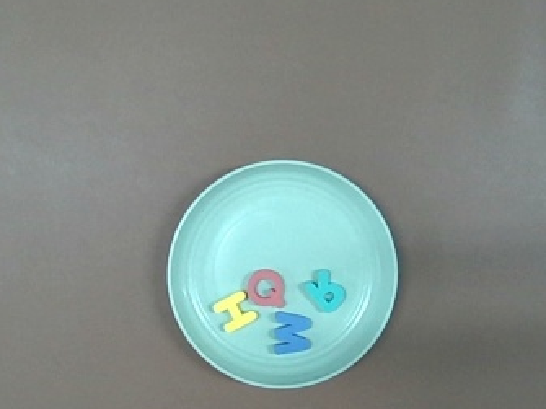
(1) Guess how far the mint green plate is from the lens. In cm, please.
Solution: 56.5
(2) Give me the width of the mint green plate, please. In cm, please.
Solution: 19.8
